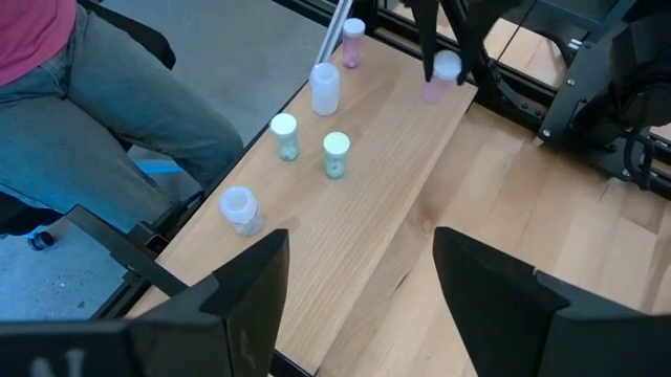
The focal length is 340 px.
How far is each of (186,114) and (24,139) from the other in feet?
1.004

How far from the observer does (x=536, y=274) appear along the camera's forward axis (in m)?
0.072

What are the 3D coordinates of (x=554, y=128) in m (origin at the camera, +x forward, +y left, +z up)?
(0.452, -0.292, 0.080)

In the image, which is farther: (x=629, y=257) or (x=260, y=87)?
(x=260, y=87)

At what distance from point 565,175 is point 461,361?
286 millimetres

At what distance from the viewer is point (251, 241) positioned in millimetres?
357

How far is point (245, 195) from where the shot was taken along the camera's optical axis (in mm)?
314

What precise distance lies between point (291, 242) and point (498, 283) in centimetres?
30.0

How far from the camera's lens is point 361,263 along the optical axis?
0.352 m

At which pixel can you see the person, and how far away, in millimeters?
(72,94), 685 millimeters

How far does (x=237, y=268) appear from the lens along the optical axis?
7.5 cm

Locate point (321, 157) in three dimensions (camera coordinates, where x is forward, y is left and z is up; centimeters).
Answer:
(40.3, 2.0, 3.5)

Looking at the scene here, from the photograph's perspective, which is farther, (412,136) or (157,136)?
(157,136)

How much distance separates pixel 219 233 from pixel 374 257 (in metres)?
0.167

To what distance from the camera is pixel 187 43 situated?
5.435ft

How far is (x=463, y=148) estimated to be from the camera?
1.531 ft

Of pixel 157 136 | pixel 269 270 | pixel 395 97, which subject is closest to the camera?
pixel 269 270

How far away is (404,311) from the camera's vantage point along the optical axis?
0.375 metres
